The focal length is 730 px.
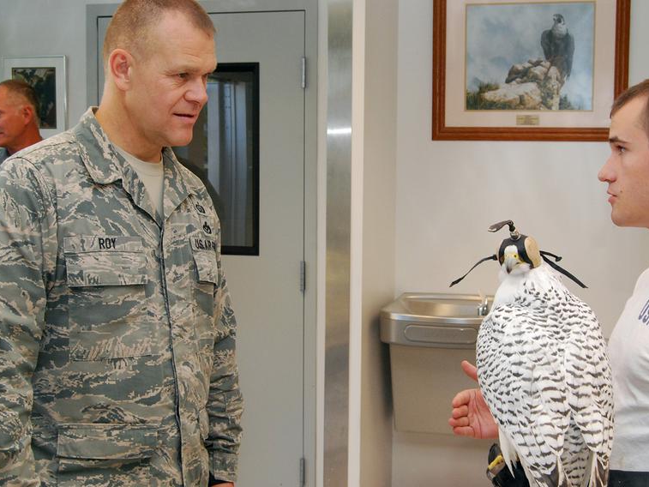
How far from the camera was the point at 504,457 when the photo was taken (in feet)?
3.88

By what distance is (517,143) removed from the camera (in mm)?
2814

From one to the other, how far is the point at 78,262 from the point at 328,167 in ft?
4.05

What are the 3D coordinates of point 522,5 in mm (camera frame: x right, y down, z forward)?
(752, -903, 2763)

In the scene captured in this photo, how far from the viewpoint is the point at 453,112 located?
2.85 metres

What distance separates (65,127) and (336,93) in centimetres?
142

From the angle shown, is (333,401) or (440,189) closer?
(333,401)

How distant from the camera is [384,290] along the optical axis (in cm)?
277

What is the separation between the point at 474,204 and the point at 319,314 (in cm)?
76

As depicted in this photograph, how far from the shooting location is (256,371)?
305 centimetres

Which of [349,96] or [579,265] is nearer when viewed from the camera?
[349,96]

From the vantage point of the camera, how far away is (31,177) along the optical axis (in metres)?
1.25

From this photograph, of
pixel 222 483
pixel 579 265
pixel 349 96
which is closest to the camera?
pixel 222 483

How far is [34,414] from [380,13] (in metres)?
1.81

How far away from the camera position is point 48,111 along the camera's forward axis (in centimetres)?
319

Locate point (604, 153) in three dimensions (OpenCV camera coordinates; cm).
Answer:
(106, -34, 275)

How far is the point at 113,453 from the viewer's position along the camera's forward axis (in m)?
1.30

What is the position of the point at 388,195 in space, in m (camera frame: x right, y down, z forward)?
(0.25, -0.18, 2.80)

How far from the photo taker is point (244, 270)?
3.04 m

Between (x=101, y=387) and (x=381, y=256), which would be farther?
(x=381, y=256)

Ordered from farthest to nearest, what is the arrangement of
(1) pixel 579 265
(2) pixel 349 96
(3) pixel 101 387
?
(1) pixel 579 265
(2) pixel 349 96
(3) pixel 101 387

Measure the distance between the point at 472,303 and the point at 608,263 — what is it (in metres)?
0.55

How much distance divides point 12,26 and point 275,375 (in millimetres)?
1893
